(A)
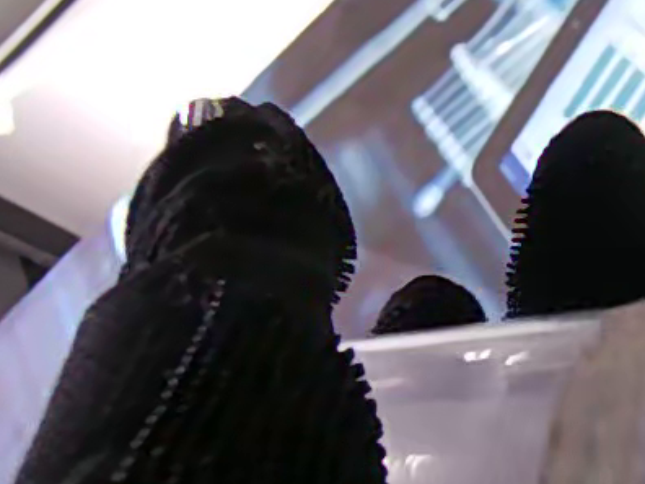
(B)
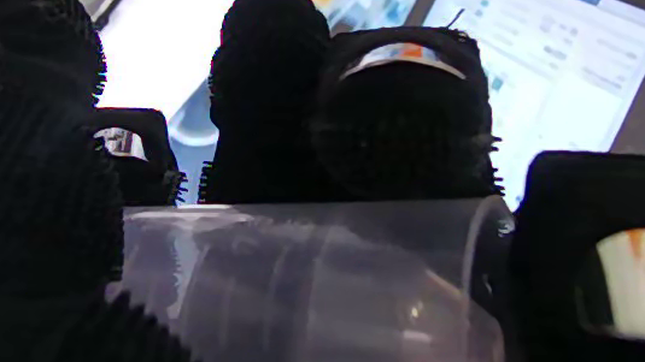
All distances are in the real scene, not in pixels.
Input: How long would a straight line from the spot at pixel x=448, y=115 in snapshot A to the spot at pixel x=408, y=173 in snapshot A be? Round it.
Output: About 8 centimetres.
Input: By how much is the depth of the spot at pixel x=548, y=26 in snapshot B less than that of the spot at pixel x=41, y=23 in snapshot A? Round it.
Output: 82 centimetres.
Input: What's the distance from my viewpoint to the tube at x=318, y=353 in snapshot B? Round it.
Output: About 8 centimetres.
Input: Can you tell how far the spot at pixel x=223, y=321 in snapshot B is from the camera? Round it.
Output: About 9 centimetres.
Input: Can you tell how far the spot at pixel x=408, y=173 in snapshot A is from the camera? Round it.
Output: About 96 centimetres.
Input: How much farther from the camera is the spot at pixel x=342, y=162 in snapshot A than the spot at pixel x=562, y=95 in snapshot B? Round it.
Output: 28 centimetres.
